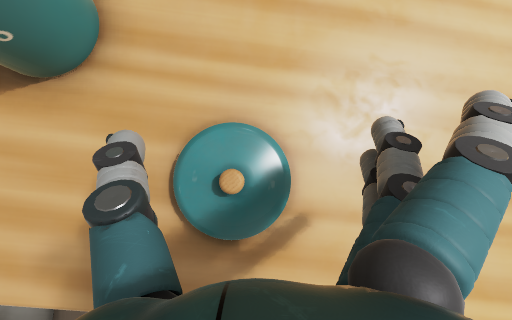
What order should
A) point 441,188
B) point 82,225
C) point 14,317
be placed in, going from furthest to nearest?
point 14,317 > point 82,225 > point 441,188

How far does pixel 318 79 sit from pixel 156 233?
220 mm

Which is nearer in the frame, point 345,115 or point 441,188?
point 441,188

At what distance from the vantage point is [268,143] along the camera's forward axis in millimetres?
221

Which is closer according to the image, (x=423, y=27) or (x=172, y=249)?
(x=172, y=249)

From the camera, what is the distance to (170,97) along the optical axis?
23.9 cm

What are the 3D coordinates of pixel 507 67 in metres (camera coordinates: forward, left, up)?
(0.261, -0.275, 0.101)

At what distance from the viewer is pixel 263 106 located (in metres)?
0.244

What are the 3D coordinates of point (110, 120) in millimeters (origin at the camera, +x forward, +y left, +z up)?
(235, 143, 39)

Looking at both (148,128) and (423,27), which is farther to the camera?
(423,27)

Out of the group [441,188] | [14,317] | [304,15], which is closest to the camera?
[441,188]

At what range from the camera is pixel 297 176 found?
242 mm

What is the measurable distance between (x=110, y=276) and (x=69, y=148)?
0.709 ft

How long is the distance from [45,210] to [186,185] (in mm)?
142

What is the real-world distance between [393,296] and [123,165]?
0.114 metres

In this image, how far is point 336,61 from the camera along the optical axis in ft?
0.822

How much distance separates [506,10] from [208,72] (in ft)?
1.099

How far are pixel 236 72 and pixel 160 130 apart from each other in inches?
3.80

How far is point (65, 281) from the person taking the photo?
226 mm

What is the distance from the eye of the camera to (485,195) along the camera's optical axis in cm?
5.5

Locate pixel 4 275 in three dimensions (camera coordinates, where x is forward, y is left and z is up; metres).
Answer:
(0.223, 0.235, -0.108)

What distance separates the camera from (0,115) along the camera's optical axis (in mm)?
230

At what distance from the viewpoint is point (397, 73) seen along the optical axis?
0.254 meters
